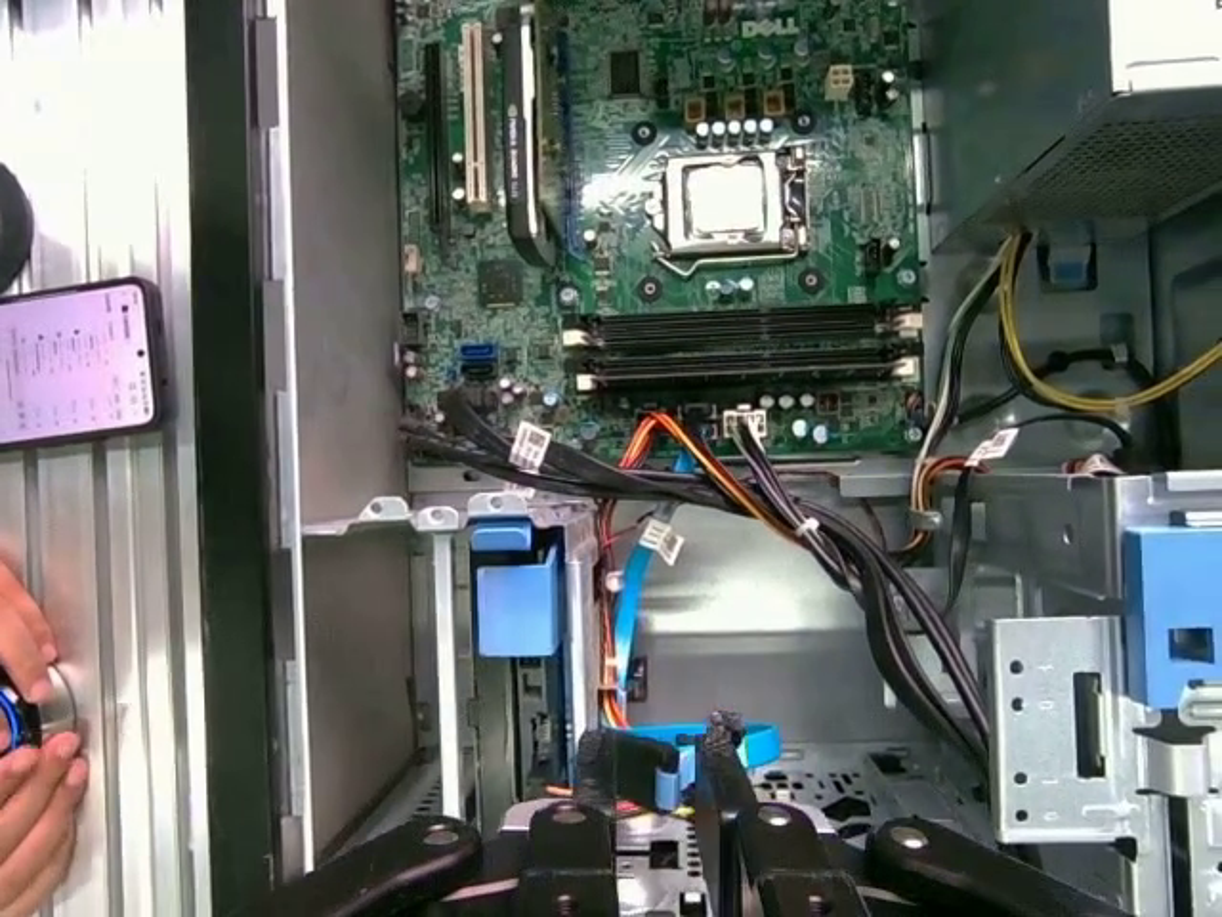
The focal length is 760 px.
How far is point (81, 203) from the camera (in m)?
0.398
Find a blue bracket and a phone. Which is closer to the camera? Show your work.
Blue bracket: pixel (1173, 616), depth ≈ 19.1 cm
Phone: pixel (79, 344), depth ≈ 38.4 cm
Comparison: 19.1 < 38.4
Answer: blue bracket
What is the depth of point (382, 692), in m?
0.326
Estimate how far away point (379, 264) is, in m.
0.341
